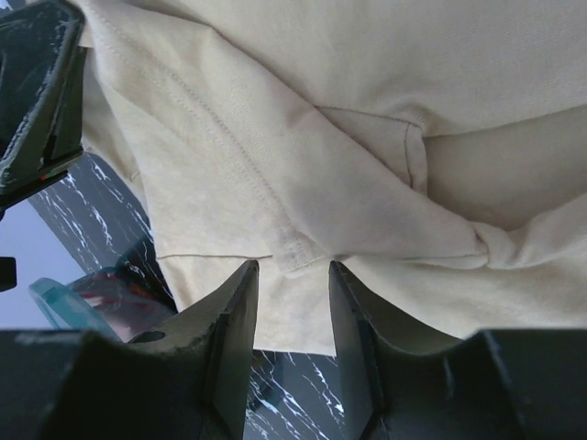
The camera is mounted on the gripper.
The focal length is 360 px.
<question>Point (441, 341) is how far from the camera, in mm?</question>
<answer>approx. 68 mm</answer>
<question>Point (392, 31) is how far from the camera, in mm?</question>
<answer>approx. 112 mm</answer>
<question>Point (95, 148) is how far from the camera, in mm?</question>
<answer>approx. 258 mm</answer>
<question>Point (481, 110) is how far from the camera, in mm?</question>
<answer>approx. 108 mm</answer>
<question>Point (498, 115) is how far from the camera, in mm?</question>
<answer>approx. 106 mm</answer>
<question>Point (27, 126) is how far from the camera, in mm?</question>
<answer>approx. 155 mm</answer>
